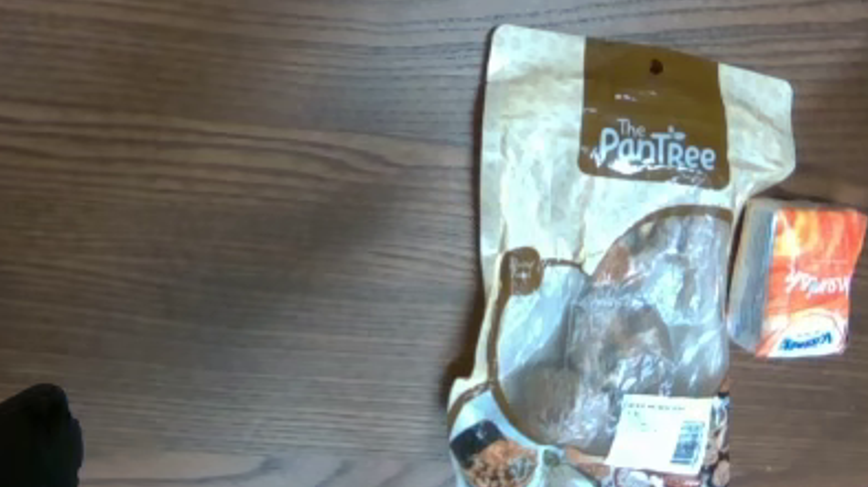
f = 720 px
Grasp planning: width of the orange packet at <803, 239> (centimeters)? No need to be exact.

5 cm

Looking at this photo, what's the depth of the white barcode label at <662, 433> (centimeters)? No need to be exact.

34 cm

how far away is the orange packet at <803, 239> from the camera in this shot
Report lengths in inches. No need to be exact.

13 in

